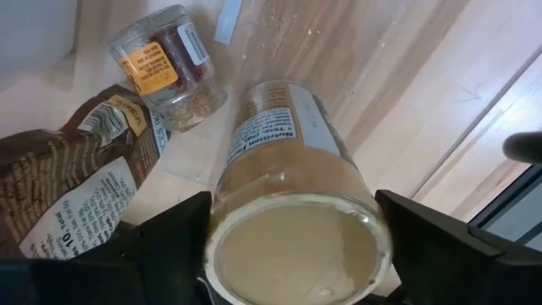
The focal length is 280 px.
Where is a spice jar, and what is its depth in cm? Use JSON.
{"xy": [157, 49], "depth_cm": 12.0}
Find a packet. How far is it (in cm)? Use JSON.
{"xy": [76, 169], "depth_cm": 11.2}
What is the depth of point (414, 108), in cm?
18.3
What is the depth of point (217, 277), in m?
0.087
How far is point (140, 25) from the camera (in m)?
0.121
